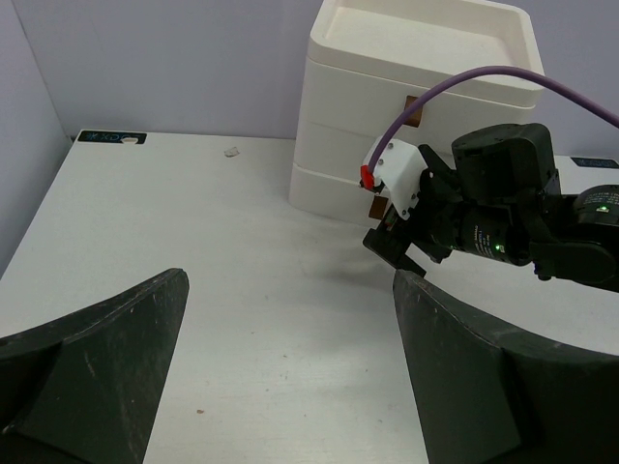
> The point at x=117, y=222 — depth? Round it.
about 21 inches
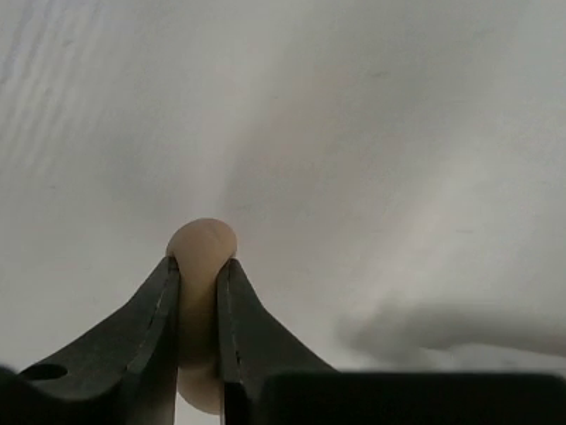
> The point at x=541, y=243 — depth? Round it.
about 9 inches
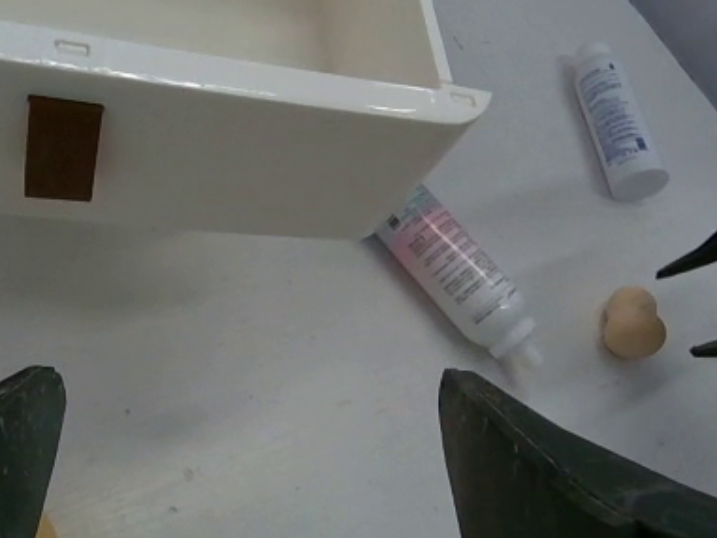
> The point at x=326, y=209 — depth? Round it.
about 11 inches
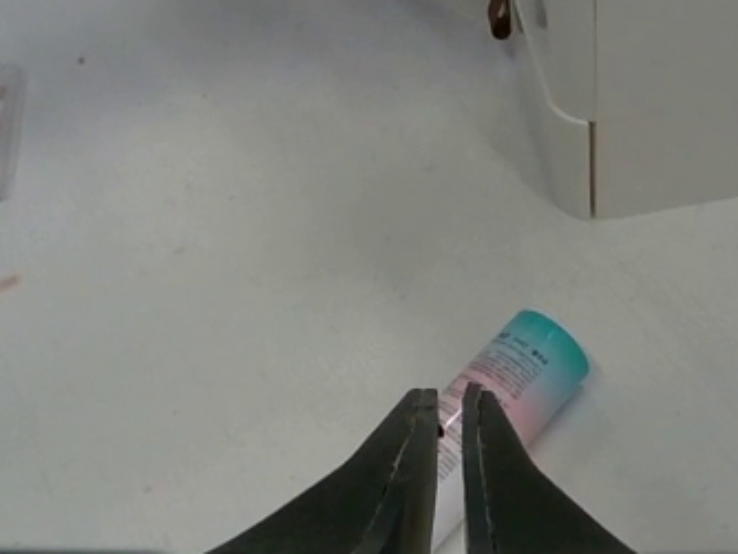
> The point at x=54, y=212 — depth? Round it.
about 22 inches
